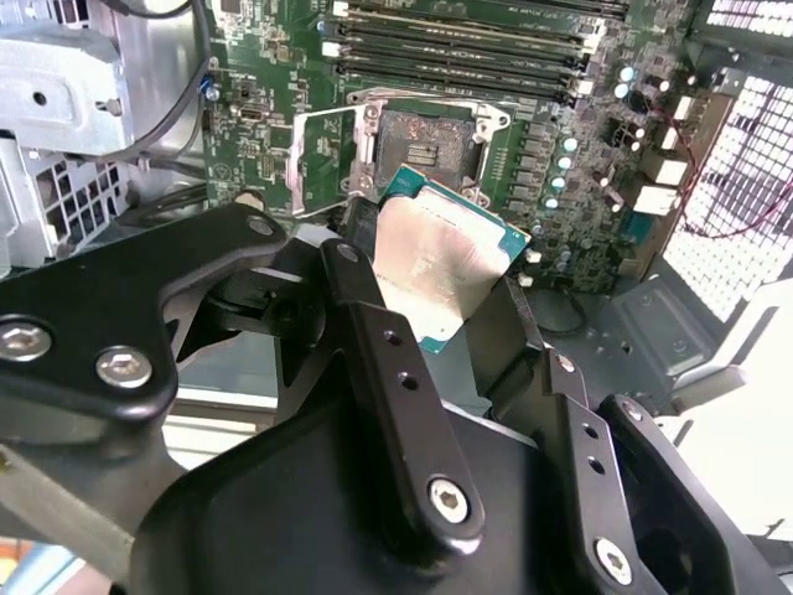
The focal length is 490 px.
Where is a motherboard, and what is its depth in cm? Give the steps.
Pixel: (518, 102)
Edge pixels: (205, 146), (658, 146)
Span in the image = 658 - 205 = 453 px
True span ≈ 29.4 cm
Distance = focal length * true span / span in the image = 490 * 29.4 / 453 = 31.8 cm
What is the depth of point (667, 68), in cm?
29.1
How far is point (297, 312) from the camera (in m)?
0.107
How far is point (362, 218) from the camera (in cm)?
13.5
